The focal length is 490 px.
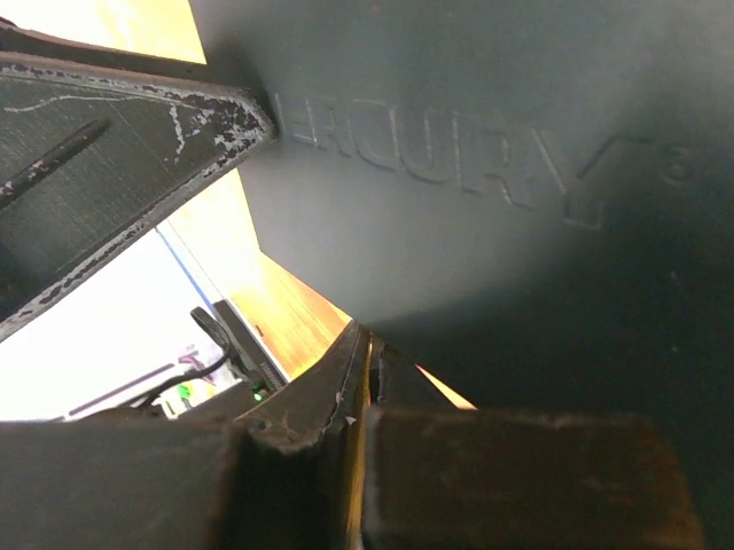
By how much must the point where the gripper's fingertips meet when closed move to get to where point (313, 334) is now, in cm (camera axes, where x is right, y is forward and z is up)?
(-2.6, 9.4, -1.2)

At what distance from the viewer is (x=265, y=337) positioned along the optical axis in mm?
333

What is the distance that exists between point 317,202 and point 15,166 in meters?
0.067

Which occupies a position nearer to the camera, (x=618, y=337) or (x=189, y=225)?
(x=618, y=337)

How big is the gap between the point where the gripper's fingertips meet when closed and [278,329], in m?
0.159

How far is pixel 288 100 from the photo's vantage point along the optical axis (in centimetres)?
10.7

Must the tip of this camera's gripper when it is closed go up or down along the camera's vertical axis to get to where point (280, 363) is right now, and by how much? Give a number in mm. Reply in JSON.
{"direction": "down", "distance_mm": 42}

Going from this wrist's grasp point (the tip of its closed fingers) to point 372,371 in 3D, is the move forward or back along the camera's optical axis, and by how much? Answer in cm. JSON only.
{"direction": "back", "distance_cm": 4.9}

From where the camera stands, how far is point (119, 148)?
114 millimetres

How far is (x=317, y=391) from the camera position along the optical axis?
0.089 meters

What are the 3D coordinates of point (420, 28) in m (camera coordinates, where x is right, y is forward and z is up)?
(0.007, 0.066, 0.034)

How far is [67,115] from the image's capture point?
0.360 feet

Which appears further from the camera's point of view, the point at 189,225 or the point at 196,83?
the point at 189,225

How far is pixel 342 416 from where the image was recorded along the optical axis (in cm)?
7.7

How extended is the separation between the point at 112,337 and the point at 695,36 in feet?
2.190

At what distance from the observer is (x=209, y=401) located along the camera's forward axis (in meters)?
0.341

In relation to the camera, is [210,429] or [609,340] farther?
[609,340]

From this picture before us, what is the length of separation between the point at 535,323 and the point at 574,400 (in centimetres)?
1.2

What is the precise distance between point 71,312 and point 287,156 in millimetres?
550

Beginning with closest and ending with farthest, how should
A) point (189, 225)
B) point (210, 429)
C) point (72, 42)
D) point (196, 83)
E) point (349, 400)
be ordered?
point (210, 429)
point (349, 400)
point (196, 83)
point (72, 42)
point (189, 225)

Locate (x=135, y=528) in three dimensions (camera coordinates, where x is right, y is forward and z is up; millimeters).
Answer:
(-14, 30, -15)

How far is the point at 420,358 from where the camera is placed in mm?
105

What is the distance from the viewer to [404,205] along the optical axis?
3.43 inches

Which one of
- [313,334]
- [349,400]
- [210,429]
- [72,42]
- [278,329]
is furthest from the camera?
[278,329]

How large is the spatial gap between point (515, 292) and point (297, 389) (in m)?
0.043

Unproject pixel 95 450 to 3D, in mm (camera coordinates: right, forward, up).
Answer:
(-18, 33, -12)

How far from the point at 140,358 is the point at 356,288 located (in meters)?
0.606
